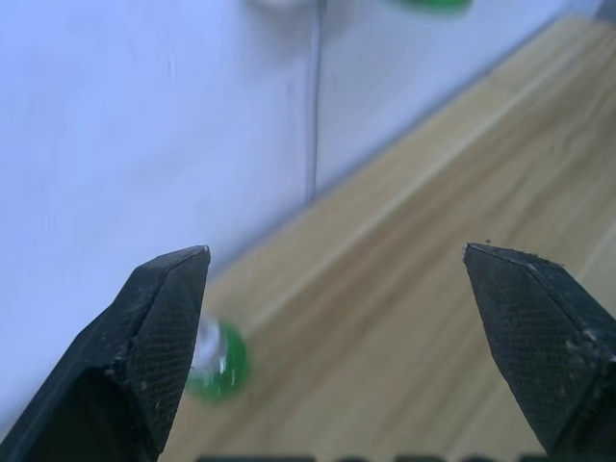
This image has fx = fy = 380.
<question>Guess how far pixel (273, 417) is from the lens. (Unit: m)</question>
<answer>roughly 0.233 metres</answer>
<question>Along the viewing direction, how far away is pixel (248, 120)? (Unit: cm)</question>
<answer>roughly 23.3 centimetres</answer>
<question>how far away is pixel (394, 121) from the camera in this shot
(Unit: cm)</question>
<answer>roughly 36.1 centimetres</answer>
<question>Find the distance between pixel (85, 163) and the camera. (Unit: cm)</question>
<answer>roughly 17.9 centimetres</answer>
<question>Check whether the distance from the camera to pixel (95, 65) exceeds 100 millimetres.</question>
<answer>yes</answer>
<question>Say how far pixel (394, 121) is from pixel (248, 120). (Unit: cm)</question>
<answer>roughly 17.9 centimetres</answer>
